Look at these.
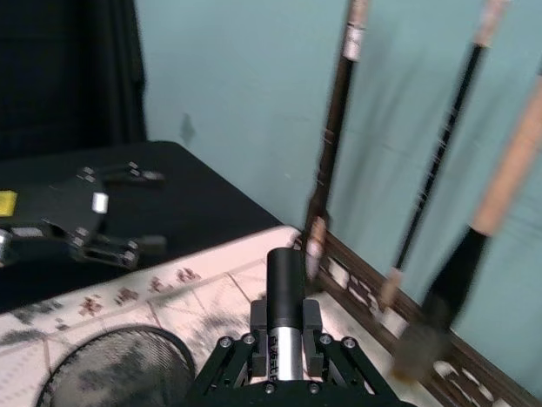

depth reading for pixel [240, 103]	79.6 centimeters
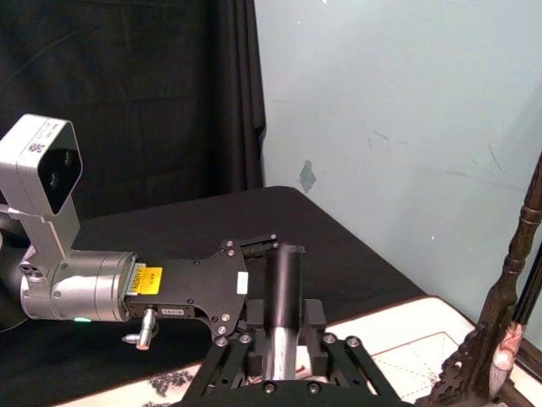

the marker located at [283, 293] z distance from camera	15.1 centimeters
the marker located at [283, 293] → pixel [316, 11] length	57.3 centimeters
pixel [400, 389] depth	33.0 centimeters
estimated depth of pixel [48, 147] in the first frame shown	110.1 centimeters
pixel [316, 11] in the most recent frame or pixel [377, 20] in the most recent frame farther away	pixel [316, 11] in the most recent frame
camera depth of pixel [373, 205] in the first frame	53.7 centimeters
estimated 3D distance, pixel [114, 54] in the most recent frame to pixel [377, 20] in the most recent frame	57.2 centimeters
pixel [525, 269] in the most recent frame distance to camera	24.5 centimeters
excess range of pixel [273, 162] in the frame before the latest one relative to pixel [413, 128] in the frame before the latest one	31.3 centimeters
